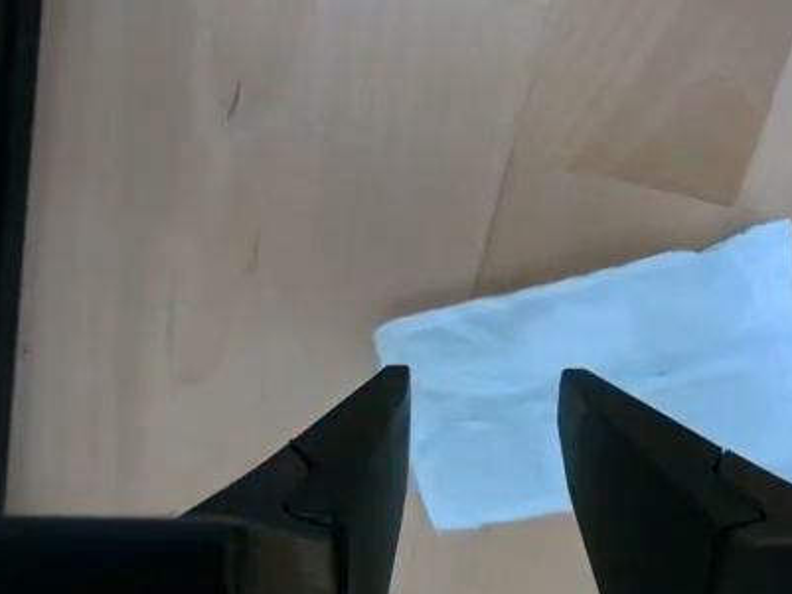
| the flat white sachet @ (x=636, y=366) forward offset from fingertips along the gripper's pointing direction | 0.026 m. |
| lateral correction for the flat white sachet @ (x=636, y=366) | Right. |
